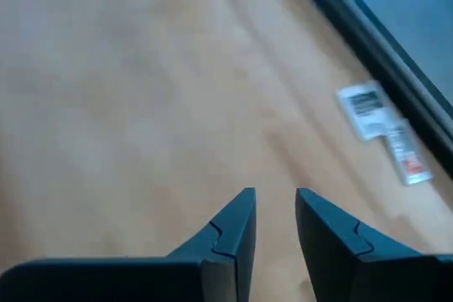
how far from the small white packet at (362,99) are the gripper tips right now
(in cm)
20.4

